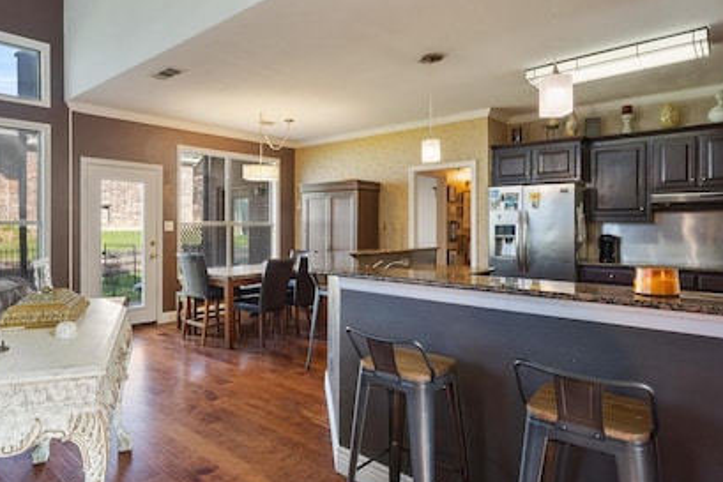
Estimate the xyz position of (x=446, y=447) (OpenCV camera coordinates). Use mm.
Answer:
(354, 910, 2129)

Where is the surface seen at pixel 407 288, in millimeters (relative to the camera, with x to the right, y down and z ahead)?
(197, 222, 2226)

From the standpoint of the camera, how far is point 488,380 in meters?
1.98

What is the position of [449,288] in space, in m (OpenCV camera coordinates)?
(0.36, 0.20, 2.06)

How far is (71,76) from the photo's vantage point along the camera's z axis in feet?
15.1

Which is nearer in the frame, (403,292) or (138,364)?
(403,292)

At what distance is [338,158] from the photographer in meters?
7.14

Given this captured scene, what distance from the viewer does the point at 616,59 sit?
3699mm

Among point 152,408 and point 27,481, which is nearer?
point 27,481

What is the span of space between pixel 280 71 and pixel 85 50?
2.17 m

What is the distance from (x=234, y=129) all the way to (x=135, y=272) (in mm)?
2428

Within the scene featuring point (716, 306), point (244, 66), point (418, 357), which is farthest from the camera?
point (244, 66)

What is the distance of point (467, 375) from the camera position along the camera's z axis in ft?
6.67

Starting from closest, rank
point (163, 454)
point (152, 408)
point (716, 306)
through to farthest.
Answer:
point (716, 306), point (163, 454), point (152, 408)

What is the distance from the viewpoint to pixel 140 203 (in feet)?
18.2

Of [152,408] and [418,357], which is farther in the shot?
[152,408]

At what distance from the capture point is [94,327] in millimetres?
1764

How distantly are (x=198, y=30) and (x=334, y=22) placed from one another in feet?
3.22

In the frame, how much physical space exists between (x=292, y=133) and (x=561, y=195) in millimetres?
3722

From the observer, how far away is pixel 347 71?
411 cm

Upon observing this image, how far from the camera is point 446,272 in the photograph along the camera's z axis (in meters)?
2.55

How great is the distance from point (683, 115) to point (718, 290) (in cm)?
176

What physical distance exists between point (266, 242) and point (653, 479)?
6.48 meters
